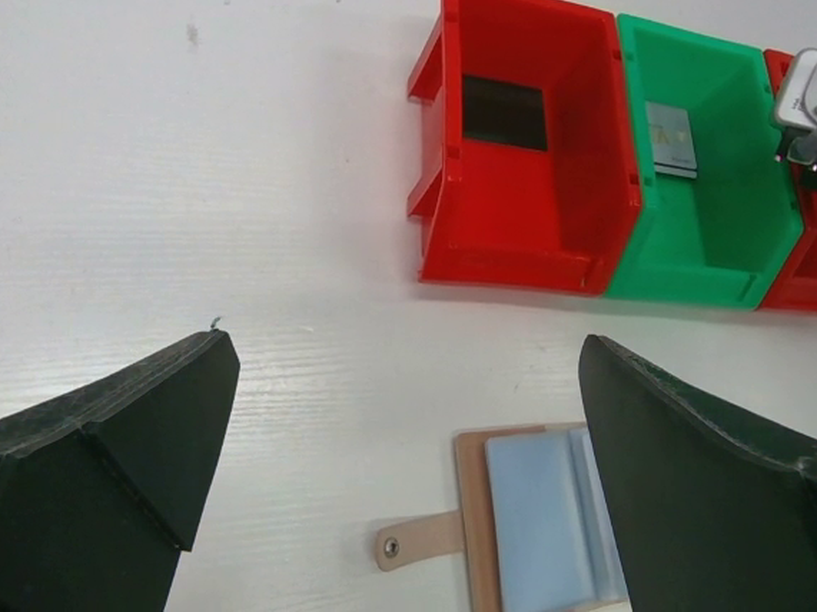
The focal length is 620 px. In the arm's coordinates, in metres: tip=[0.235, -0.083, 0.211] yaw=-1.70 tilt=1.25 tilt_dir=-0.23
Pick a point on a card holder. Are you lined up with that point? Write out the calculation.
Card holder: pixel (532, 512)
Where the gripper would land, going straight down: (306, 429)
Gap right in the image ≈ 0.129 m
Gap up in the image ≈ -0.042 m
Image right, in the arm's axes = (cos(yaw), sin(yaw)) = (cos(-1.70), sin(-1.70)) = (-0.129, -0.992)
Image up, in the arm's axes = (-sin(yaw), cos(yaw)) = (0.992, -0.129)
Move = gap right · image right + gap up · image up = 0.129 · (-0.129, -0.992) + (-0.042) · (0.992, -0.129) = (-0.058, -0.123) m
Target = tip + move = (0.235, -0.083) + (-0.058, -0.123) = (0.177, -0.206) m
Distance to move = √((-0.058)² + (-0.123)²) = 0.136 m
Lined up (within 0.02 m)? 0.136 ≥ 0.02, so no
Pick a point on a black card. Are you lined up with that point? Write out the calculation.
Black card: pixel (504, 112)
Where the gripper would land, going straight down: (306, 429)
Gap right in the image ≈ 0.120 m
Gap up in the image ≈ 0.221 m
Image right, in the arm's axes = (cos(yaw), sin(yaw)) = (cos(-1.70), sin(-1.70)) = (-0.129, -0.992)
Image up, in the arm's axes = (-sin(yaw), cos(yaw)) = (0.992, -0.129)
Move = gap right · image right + gap up · image up = 0.120 · (-0.129, -0.992) + 0.221 · (0.992, -0.129) = (0.204, -0.148) m
Target = tip + move = (0.235, -0.083) + (0.204, -0.148) = (0.439, -0.231) m
Distance to move = √(0.204² + (-0.148)²) = 0.252 m
Lined up (within 0.02 m)? 0.252 ≥ 0.02, so no
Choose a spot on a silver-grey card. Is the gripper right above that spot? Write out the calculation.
Silver-grey card: pixel (670, 140)
Where the gripper would land, going straight down: (306, 429)
Gap right in the image ≈ 0.256 m
Gap up in the image ≈ 0.222 m
Image right, in the arm's axes = (cos(yaw), sin(yaw)) = (cos(-1.70), sin(-1.70)) = (-0.129, -0.992)
Image up, in the arm's axes = (-sin(yaw), cos(yaw)) = (0.992, -0.129)
Move = gap right · image right + gap up · image up = 0.256 · (-0.129, -0.992) + 0.222 · (0.992, -0.129) = (0.187, -0.283) m
Target = tip + move = (0.235, -0.083) + (0.187, -0.283) = (0.422, -0.366) m
Distance to move = √(0.187² + (-0.283)²) = 0.339 m
Lined up (within 0.02 m)? 0.339 ≥ 0.02, so no
